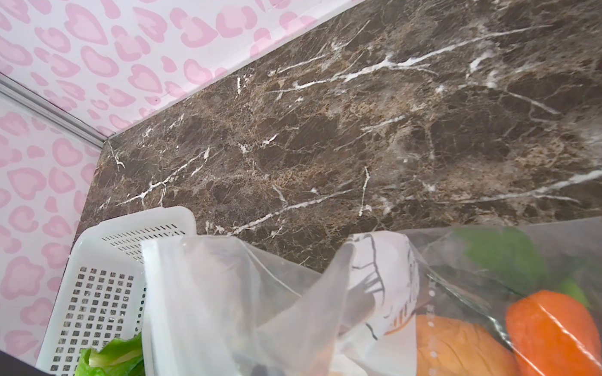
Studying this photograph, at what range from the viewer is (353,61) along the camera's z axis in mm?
415

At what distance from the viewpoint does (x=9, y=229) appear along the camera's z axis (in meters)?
0.57

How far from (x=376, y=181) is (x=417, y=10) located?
0.711ft

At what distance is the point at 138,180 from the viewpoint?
57.9 centimetres

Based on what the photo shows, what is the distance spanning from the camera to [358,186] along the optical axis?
13.23 inches

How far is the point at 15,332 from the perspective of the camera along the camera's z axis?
541mm

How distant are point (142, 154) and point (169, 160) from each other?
115 millimetres

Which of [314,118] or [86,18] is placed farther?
[86,18]

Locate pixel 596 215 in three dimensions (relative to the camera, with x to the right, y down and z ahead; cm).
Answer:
(21.2, 2.0, 23.8)

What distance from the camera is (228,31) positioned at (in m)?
0.53

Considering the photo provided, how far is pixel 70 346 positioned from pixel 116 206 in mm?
307

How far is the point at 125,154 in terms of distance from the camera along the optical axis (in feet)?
2.15

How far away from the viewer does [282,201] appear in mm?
378

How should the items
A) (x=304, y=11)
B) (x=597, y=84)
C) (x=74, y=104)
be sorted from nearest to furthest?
1. (x=597, y=84)
2. (x=304, y=11)
3. (x=74, y=104)

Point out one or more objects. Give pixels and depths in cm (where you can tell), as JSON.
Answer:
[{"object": "clear zip-top bag", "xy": [212, 315]}, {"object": "white perforated basket", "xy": [105, 298], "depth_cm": 39.9}, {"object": "carrot", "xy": [557, 369]}]

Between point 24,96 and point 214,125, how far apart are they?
519 mm

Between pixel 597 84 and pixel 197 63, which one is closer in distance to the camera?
pixel 597 84

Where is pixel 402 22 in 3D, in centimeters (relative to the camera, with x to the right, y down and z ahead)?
(12.3, -19.1, 40.2)
